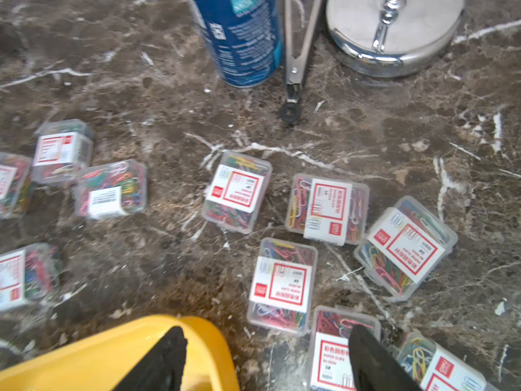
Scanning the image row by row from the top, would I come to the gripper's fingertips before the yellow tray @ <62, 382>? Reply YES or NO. YES.
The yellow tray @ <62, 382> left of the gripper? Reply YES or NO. YES.
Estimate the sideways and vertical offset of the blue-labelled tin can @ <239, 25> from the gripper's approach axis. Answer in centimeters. left 3; up 13
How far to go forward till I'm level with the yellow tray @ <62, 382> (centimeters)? 7
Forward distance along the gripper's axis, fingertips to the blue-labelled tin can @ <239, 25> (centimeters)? 19
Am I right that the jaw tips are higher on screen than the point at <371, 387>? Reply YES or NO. YES.
